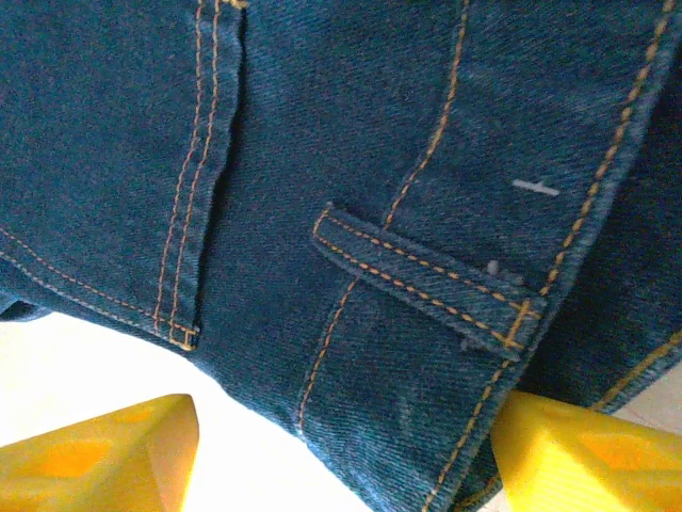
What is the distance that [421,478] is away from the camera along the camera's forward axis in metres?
0.08

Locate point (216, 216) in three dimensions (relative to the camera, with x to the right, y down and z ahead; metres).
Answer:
(-0.037, -0.013, 0.130)

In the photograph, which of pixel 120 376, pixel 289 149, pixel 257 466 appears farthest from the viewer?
pixel 120 376

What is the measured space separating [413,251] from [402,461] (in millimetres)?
43

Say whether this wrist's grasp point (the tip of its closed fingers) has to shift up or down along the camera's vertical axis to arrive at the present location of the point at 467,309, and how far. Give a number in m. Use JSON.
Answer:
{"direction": "up", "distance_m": 0.025}

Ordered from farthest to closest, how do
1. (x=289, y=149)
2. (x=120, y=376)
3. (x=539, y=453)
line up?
1. (x=120, y=376)
2. (x=289, y=149)
3. (x=539, y=453)

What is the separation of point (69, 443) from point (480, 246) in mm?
83

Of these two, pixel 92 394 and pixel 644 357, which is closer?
pixel 644 357

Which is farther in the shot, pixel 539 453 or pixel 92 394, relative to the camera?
pixel 92 394

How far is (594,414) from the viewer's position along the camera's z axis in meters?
0.08

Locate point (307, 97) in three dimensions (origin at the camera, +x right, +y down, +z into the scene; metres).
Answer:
(-0.008, -0.042, 0.111)

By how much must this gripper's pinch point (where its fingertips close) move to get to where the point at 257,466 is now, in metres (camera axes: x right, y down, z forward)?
(-0.036, 0.056, 0.089)

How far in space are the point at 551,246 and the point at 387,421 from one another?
0.05 metres

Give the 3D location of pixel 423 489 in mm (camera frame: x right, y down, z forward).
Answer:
(18, 46, 83)

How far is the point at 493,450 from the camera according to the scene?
0.09m

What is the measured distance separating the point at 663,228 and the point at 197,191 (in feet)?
0.39

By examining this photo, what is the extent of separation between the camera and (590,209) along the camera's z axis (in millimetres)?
76

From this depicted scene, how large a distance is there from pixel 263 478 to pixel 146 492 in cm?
12.3

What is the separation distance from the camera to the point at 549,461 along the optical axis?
2.70 inches

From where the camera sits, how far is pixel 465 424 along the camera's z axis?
0.08 m

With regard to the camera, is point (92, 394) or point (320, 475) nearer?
point (320, 475)

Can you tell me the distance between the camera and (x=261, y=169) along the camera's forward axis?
0.12 metres

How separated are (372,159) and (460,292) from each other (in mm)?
40

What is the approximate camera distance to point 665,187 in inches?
3.09

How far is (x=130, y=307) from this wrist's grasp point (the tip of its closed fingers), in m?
0.09

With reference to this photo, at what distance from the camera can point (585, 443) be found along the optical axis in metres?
0.07

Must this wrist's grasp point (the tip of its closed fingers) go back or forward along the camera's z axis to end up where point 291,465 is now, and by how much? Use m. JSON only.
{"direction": "forward", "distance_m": 0.074}
